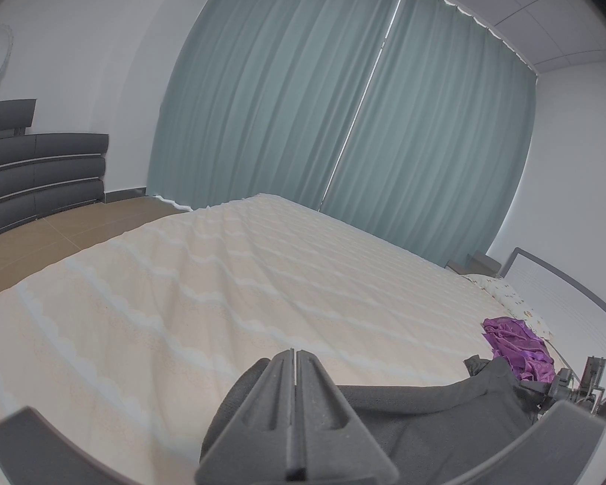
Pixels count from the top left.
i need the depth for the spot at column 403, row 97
118.2 centimetres
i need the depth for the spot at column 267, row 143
141.5 centimetres
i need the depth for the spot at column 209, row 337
17.3 centimetres
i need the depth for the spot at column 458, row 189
136.0 centimetres
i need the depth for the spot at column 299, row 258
44.2 centimetres
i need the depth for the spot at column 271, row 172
148.0 centimetres
